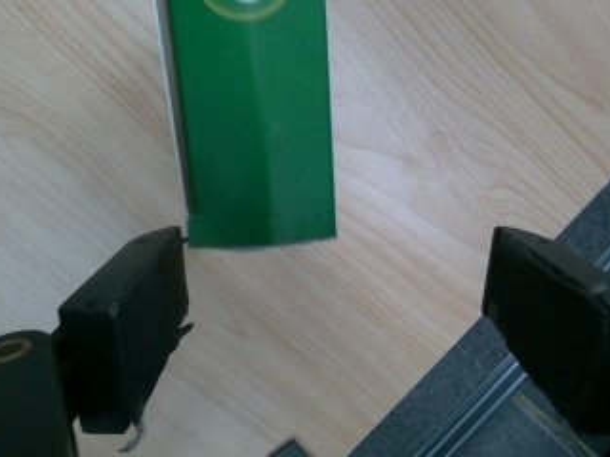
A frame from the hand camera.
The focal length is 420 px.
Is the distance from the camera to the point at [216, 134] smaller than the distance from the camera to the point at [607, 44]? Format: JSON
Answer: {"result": true}
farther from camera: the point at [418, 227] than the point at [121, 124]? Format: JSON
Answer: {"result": true}
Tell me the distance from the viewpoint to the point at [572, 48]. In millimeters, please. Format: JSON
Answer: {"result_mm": 223}
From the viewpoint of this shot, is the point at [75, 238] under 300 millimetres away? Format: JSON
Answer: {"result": true}
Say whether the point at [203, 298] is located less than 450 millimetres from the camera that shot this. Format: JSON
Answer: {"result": true}
